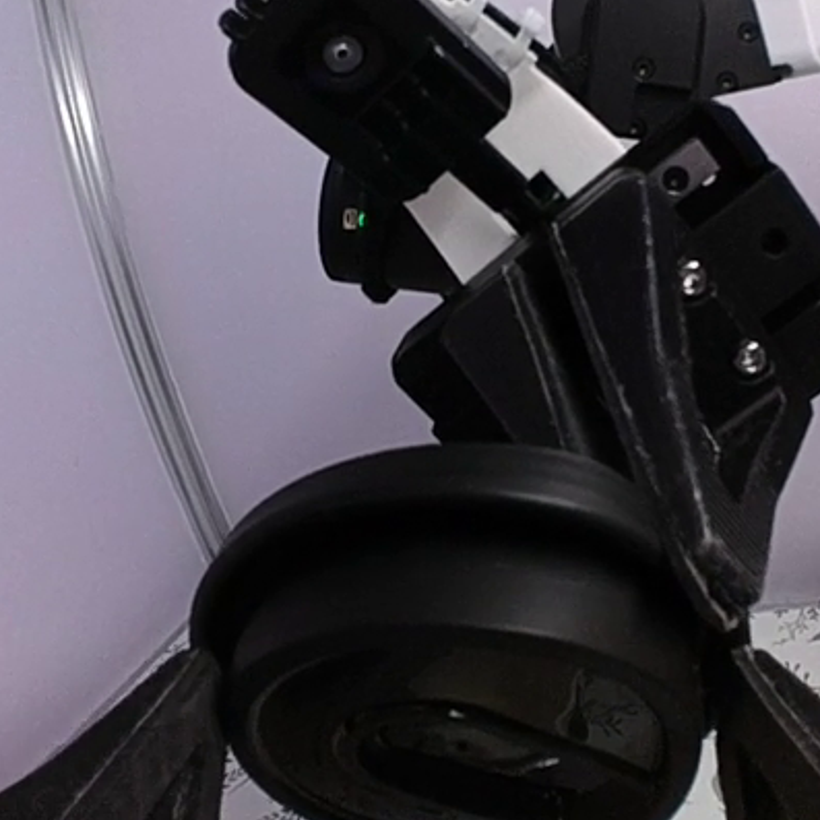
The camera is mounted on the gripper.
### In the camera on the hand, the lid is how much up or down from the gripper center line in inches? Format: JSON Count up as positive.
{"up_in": 1.0}

